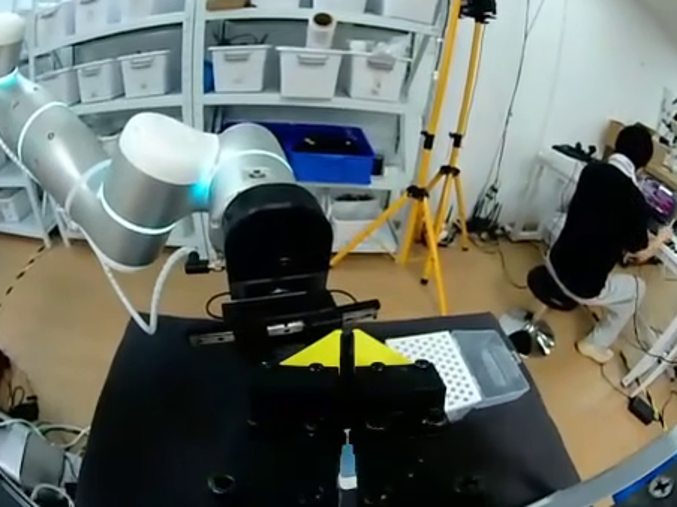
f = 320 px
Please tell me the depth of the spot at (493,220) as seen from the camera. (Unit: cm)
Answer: Estimated at 237 cm.
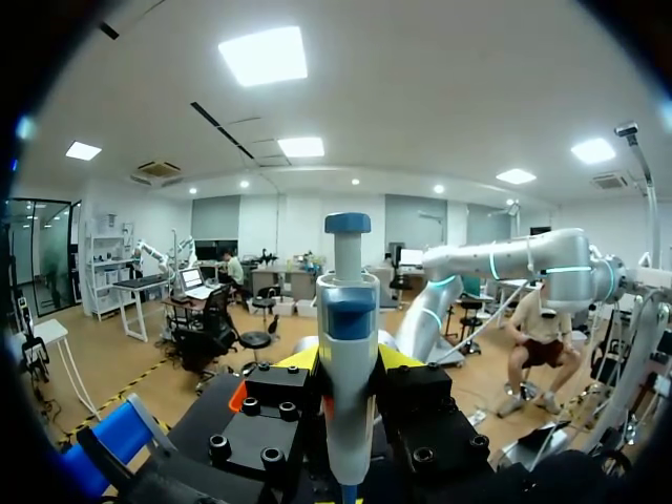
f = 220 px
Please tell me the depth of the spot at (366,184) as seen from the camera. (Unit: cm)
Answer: Estimated at 456 cm.
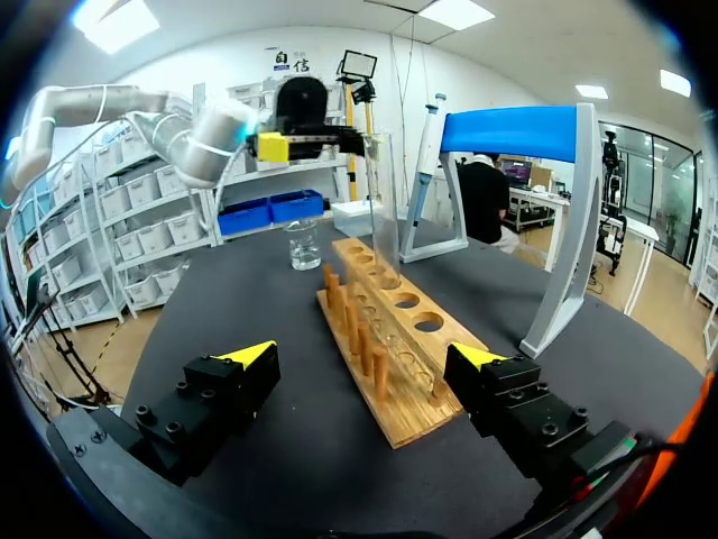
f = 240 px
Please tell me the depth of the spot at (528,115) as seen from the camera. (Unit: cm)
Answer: Estimated at 19 cm.
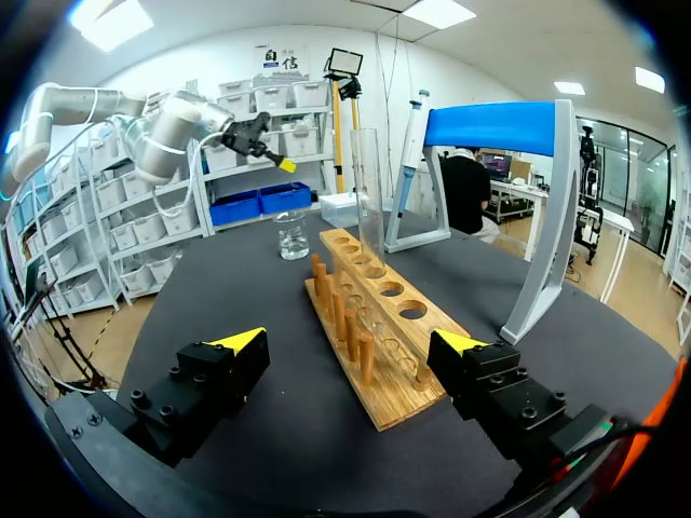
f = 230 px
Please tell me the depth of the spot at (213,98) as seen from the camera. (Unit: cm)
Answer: Estimated at 159 cm.
